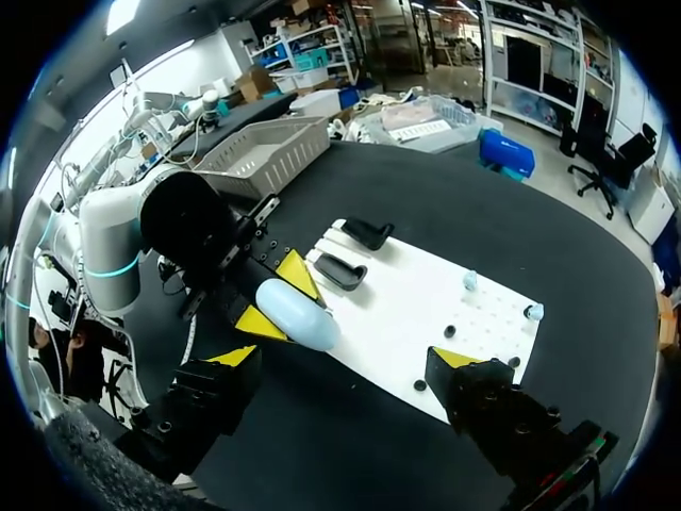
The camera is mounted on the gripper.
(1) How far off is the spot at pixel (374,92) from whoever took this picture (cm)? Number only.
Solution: 269.3
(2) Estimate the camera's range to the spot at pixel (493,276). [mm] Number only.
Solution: 228
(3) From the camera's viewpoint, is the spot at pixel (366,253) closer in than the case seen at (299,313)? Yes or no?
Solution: No.
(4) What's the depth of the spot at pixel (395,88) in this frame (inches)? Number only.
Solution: 110.9
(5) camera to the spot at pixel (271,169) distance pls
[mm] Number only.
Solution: 372
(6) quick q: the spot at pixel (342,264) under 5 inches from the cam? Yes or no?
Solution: No.
